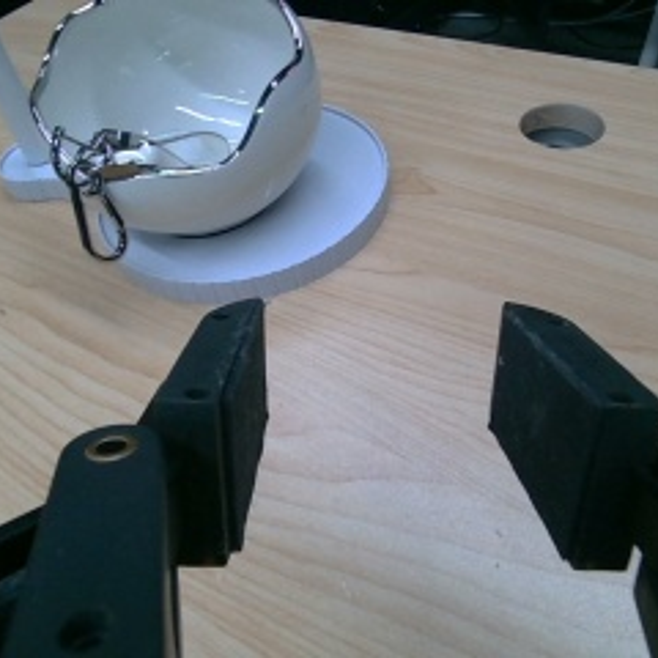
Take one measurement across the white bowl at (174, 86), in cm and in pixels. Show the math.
True span: about 13.0 cm
Edges: (34, 117), (319, 117)
Span in the image = 319 - 34 = 285 px
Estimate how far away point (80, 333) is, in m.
0.30
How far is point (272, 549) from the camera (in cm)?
21.7
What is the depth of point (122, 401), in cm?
26.8
